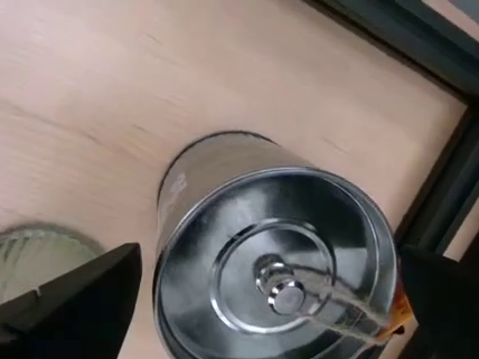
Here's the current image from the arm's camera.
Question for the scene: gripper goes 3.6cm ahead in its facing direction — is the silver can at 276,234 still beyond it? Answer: nope
